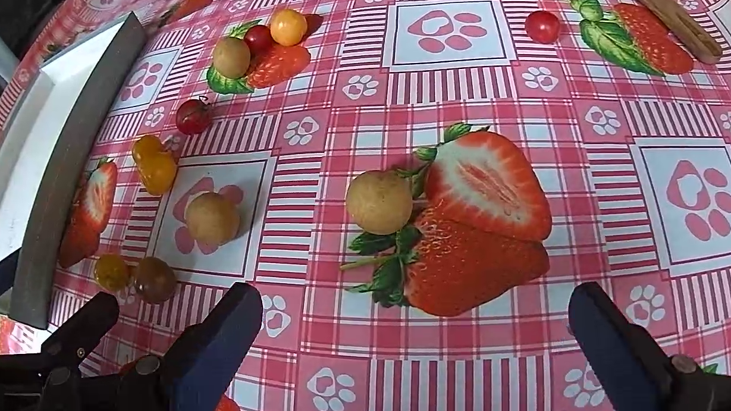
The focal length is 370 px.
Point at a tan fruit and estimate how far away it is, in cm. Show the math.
Pixel: (378, 195)
Opposite edges: (345, 202), (412, 202)
Size in the image = 412 − 345 = 67 px
Actual size ≈ 2.6 cm
Depth = focal length × actual size / size in the image = 370 × 2.6 / 67 = 14.4 cm
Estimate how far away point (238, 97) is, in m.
0.204
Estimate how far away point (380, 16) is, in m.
0.225
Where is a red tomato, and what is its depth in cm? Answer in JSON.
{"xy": [543, 27], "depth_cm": 18.3}
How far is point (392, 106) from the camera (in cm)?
18.5
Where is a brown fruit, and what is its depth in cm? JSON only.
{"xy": [229, 56], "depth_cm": 19.6}
